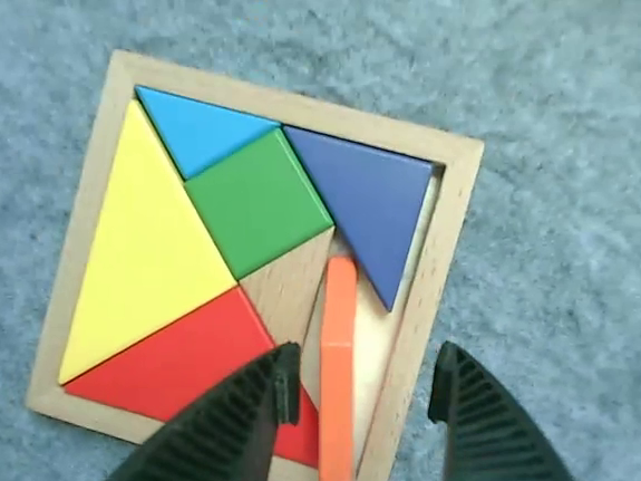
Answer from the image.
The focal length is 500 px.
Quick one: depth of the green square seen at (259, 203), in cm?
16.0 centimetres
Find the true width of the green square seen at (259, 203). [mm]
36 millimetres
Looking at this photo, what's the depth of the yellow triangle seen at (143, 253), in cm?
16.5 centimetres
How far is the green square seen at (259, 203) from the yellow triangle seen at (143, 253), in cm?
4.2 centimetres
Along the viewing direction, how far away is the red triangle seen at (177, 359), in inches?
6.4 inches
